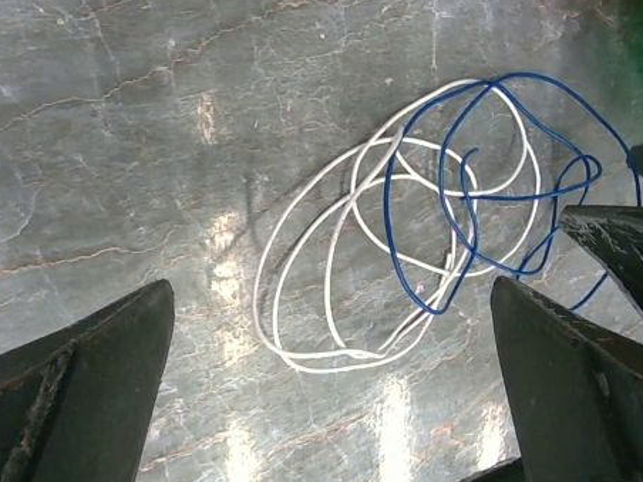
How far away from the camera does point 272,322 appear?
0.229 m

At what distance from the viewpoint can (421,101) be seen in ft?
0.756

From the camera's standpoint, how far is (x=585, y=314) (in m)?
0.324

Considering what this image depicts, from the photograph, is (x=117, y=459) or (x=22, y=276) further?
(x=22, y=276)

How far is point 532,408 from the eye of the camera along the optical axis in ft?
0.385

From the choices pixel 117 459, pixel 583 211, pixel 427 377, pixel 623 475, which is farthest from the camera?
pixel 427 377

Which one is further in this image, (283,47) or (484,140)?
(484,140)

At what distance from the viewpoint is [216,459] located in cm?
23.7

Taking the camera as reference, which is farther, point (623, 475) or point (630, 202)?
point (630, 202)

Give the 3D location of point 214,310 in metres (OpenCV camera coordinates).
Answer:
(-0.041, 0.027, 0.216)

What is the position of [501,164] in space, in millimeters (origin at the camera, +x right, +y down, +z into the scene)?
(85, -36, 260)

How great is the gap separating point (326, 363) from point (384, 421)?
0.052m

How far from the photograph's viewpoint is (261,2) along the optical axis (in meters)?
0.190

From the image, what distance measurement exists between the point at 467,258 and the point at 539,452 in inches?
6.26

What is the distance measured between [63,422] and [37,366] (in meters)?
0.010

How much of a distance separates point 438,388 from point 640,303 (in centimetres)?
10.4

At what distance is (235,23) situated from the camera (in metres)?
0.189

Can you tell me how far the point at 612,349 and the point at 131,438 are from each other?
0.321 ft

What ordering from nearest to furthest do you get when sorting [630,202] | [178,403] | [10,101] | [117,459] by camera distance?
[117,459] → [10,101] → [178,403] → [630,202]

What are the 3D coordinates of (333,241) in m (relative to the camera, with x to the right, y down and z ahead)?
(0.005, 0.000, 0.214)

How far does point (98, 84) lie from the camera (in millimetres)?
176

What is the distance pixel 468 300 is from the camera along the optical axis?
277 millimetres

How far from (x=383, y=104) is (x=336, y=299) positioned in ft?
0.276
